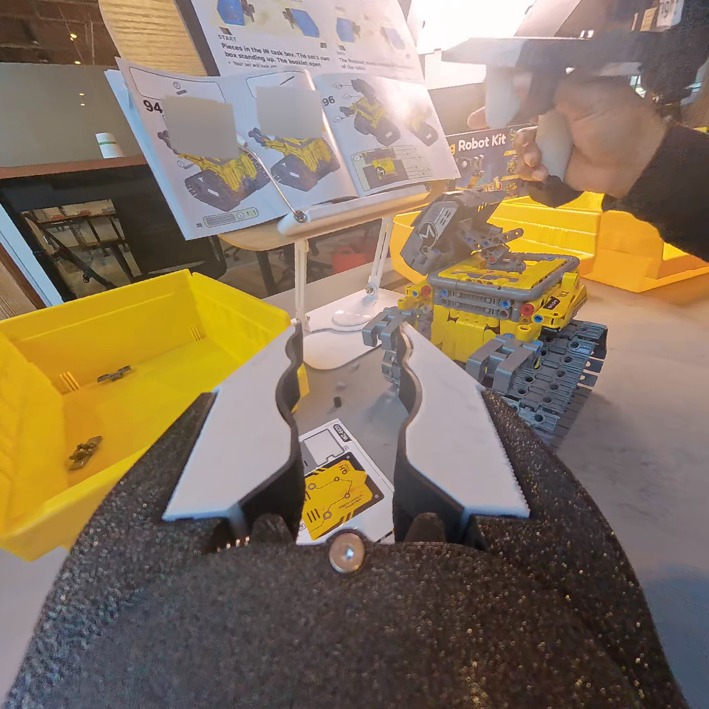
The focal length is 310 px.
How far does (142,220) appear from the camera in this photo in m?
1.687

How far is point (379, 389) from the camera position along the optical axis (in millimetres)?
318

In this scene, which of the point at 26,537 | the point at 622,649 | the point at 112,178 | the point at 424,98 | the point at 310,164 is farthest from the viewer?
the point at 112,178

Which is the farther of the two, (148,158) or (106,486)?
(148,158)

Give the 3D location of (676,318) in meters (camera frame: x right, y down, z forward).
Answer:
(0.377, -0.042, 0.356)

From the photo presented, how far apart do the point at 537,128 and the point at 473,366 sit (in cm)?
25.9

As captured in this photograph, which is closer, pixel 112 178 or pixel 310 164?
pixel 310 164

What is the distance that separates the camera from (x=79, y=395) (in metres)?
0.377

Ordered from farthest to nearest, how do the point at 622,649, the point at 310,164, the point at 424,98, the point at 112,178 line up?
the point at 112,178, the point at 424,98, the point at 310,164, the point at 622,649

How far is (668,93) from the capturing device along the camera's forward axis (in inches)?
9.72

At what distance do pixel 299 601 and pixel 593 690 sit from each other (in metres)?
0.040

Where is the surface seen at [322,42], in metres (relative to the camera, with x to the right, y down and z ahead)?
(-0.033, -0.334, 0.333)

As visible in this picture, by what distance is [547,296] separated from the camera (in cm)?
20.9

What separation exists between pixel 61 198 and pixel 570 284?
1.745 metres

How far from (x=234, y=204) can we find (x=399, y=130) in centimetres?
22.5

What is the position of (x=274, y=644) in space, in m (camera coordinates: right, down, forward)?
(-0.011, 0.040, 0.042)

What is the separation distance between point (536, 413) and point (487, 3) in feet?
2.444

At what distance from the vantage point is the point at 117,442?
0.971ft

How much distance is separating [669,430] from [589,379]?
2.53 inches

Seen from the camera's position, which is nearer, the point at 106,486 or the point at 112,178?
the point at 106,486

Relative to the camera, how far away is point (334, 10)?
34.4 centimetres

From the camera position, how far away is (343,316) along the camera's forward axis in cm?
45.2

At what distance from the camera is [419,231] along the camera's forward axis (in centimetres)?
24.6
